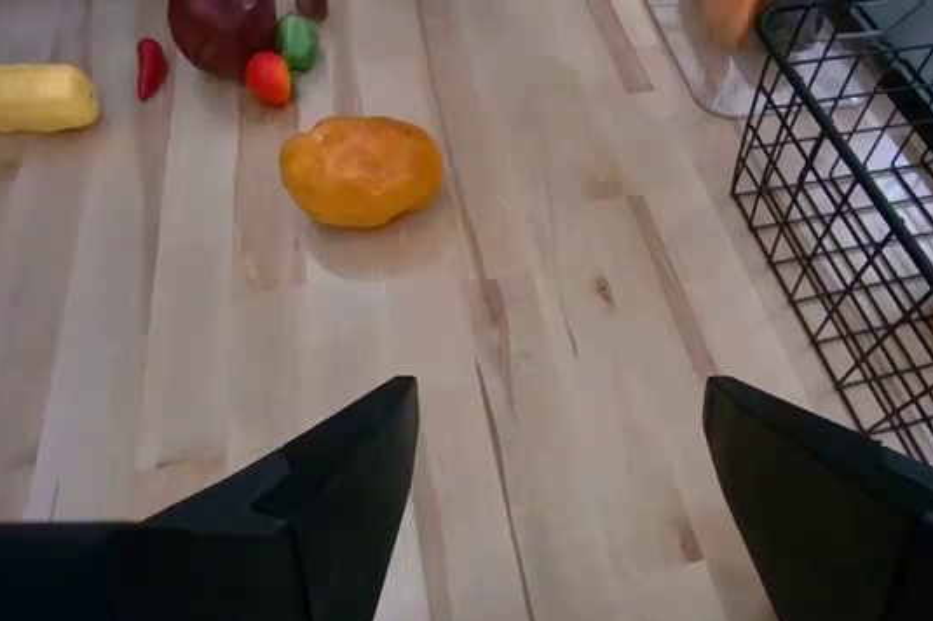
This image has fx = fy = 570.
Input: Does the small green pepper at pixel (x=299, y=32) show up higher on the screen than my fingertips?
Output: Yes.
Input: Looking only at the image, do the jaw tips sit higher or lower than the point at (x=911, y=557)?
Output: The jaw tips are higher in the image.
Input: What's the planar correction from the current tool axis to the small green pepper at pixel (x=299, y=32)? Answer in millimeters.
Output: The sideways and vertical offset from the gripper's axis to the small green pepper at pixel (x=299, y=32) is 173 mm to the left and 101 mm up.
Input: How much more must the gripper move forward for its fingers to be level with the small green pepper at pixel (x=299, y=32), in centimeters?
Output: Approximately 35.7 cm.
